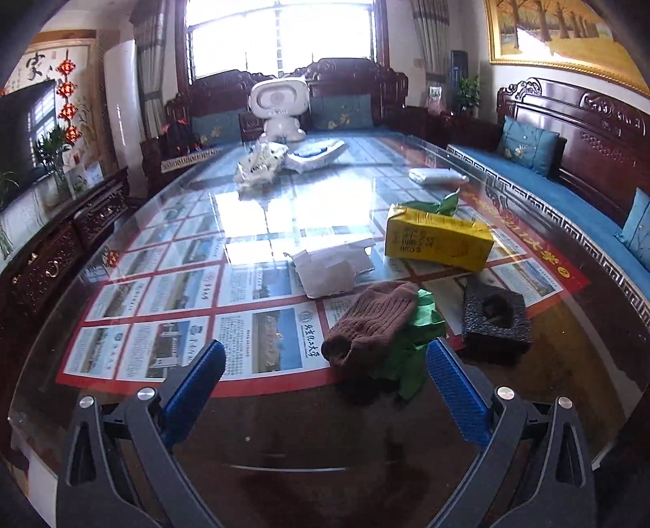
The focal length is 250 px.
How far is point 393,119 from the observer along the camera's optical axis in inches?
70.82

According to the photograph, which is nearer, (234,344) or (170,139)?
(234,344)

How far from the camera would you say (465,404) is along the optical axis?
6.9 centimetres

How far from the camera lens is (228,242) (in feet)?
1.06

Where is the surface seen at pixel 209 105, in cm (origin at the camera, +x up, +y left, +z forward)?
(144.9, 102.3, 166.0)

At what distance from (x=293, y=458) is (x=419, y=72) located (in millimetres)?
2657

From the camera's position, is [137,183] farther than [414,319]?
Yes

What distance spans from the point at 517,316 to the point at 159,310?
353 mm

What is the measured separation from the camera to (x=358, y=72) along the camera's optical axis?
1.62 meters

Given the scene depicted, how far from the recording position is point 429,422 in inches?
5.32

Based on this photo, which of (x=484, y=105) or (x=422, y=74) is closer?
(x=484, y=105)

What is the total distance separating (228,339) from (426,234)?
8.56 inches

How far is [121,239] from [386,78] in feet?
7.36

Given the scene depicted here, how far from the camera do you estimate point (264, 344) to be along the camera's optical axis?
195 millimetres

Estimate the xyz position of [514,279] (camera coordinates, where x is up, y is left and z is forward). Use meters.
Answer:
(-0.010, -0.226, 0.239)

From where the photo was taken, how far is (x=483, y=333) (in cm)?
16.4

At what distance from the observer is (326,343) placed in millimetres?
162

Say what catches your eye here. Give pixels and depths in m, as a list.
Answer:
- crumpled white wrapper (260,164): 0.491 m
- yellow carton (437,241): 0.246 m
- white folded bag (437,175): 0.476 m
- white robot toy (278,108): 0.869 m
- torn white box (329,267): 0.238 m
